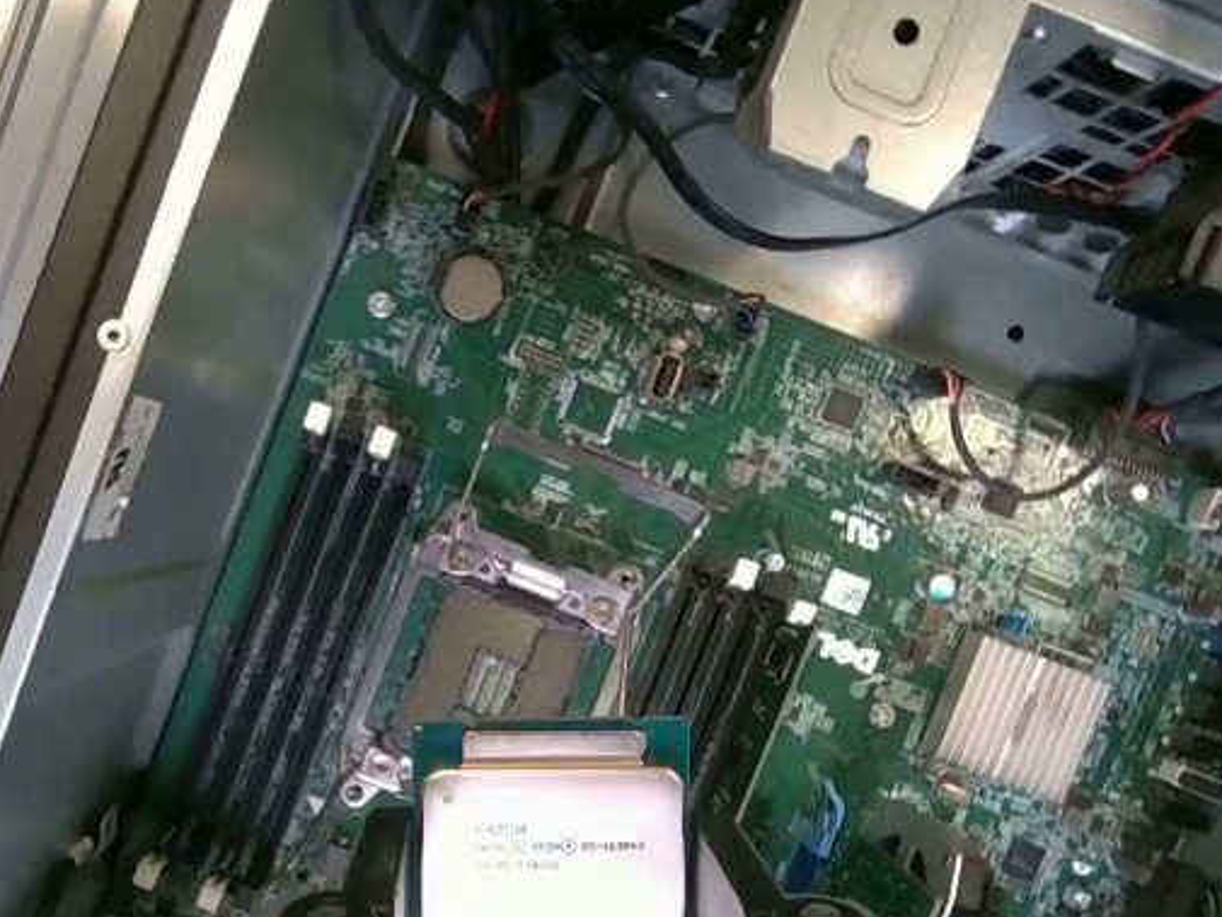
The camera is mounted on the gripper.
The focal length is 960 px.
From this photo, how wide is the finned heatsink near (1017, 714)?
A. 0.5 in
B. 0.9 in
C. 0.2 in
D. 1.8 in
D. 1.8 in
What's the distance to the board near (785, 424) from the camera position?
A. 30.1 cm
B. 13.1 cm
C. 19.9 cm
A. 30.1 cm
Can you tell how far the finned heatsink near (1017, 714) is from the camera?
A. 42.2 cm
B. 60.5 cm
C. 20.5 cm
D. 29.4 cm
D. 29.4 cm
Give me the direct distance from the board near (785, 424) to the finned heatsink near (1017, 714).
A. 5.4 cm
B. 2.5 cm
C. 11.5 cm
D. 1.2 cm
C. 11.5 cm
